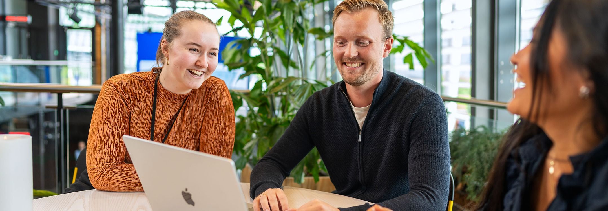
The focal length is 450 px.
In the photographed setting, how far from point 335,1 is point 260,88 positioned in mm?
3932

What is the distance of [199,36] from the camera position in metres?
1.64

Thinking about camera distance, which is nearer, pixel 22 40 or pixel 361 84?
pixel 361 84

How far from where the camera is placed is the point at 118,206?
4.17 feet

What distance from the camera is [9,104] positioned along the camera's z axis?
138 inches

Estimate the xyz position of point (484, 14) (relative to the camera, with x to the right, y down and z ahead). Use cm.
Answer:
(131, -66, 326)

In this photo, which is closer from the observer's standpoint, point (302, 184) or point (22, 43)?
point (302, 184)

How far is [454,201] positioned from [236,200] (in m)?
2.49

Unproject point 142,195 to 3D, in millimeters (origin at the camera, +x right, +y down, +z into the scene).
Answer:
(-497, 277, 1381)

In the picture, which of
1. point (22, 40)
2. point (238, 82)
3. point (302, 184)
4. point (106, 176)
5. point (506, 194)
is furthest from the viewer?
point (22, 40)

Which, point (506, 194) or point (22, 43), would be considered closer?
point (506, 194)

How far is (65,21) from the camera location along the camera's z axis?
42.2 feet

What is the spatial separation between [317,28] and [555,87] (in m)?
2.22

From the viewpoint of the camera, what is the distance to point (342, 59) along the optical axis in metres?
1.61

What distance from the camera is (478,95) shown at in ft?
10.9

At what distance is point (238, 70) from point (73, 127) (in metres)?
2.31

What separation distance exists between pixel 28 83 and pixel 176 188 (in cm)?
247

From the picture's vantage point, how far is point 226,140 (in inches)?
64.4

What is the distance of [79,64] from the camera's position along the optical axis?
431 inches

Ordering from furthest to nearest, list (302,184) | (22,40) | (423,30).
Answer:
1. (22,40)
2. (423,30)
3. (302,184)

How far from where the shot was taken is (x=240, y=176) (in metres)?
3.69

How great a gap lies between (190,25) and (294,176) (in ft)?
4.39

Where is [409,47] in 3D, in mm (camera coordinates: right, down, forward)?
(674, -368, 2859)
